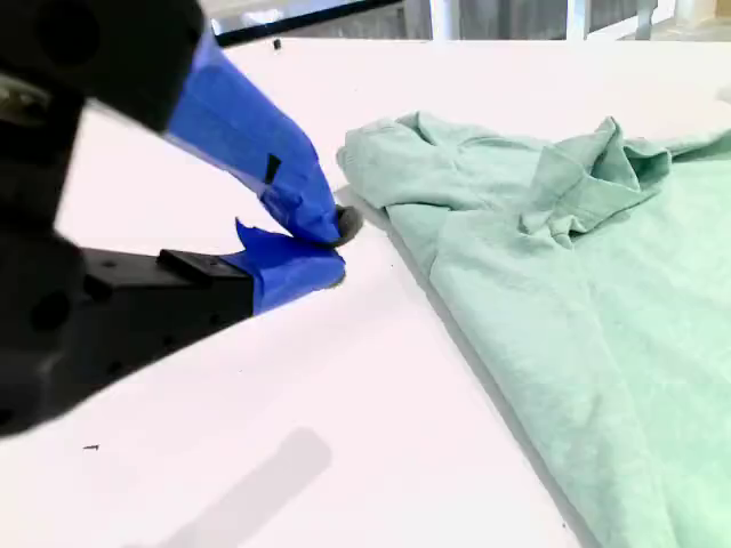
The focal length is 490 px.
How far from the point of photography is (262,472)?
142 millimetres

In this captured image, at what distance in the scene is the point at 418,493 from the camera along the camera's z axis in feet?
0.424

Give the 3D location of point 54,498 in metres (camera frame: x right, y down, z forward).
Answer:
(-0.096, 0.074, 0.144)

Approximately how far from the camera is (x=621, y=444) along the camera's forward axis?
0.396 feet

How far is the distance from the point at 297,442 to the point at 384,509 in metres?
0.036

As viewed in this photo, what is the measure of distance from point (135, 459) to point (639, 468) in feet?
0.461

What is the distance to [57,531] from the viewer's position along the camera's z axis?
0.442ft

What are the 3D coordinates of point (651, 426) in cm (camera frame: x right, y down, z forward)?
(6.9, 4.7, 13.3)

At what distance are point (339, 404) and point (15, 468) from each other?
0.101 meters

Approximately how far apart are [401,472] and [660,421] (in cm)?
7.1

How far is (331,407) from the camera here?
16.0 cm

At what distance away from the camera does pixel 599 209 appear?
0.686 feet

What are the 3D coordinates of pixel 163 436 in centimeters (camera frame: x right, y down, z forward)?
(-7.2, 6.1, 16.0)

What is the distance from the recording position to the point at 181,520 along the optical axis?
133mm

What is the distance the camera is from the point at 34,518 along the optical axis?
13.9 centimetres

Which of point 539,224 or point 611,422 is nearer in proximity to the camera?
point 611,422

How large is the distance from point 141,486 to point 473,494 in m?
0.094

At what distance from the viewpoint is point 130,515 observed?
0.447 ft

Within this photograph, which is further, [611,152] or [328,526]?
[611,152]

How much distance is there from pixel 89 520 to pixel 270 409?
0.055 meters

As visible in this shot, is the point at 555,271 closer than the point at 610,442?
No
